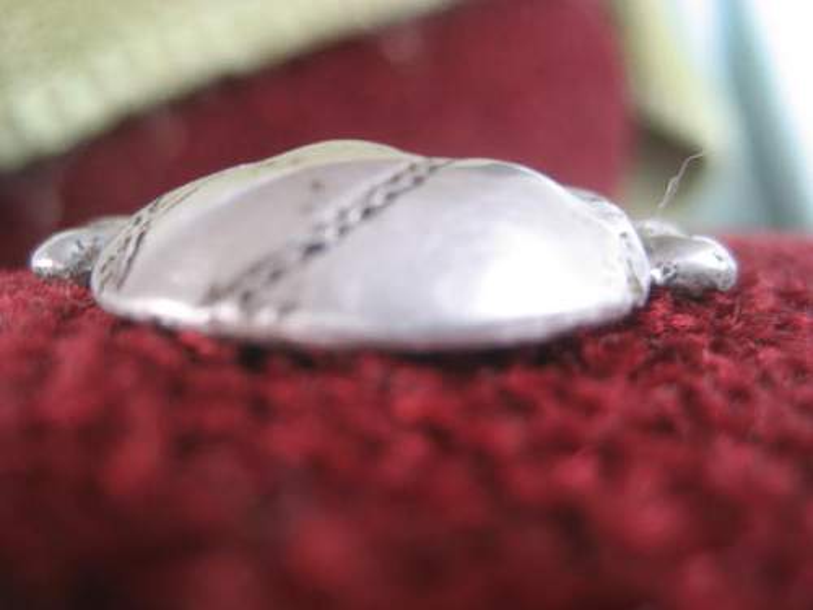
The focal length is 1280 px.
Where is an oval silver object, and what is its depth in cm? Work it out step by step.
Pixel: (374, 254)
Edges: (101, 254), (643, 254)
Size in the image = 643 - 101 = 542 px
Physical size ≈ 1.8 cm
Depth = focal length · physical size / size in the image = 1280 · 1.8 / 542 = 4.3 cm
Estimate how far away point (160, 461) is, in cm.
3.5
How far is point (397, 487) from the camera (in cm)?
3.6
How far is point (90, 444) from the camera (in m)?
0.036
